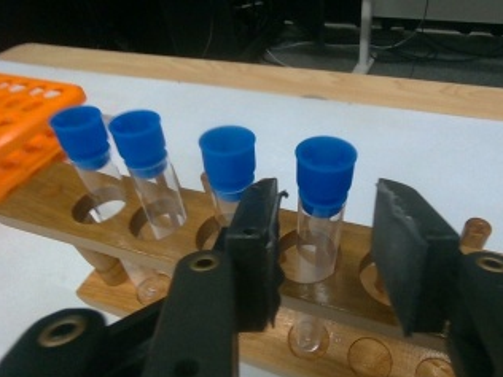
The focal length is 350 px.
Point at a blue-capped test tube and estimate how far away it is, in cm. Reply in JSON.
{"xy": [134, 126], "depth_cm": 11.3}
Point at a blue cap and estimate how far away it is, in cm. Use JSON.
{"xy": [327, 155], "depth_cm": 9.3}
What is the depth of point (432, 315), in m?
0.07
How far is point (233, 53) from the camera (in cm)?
160.9
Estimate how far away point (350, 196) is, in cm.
25.0
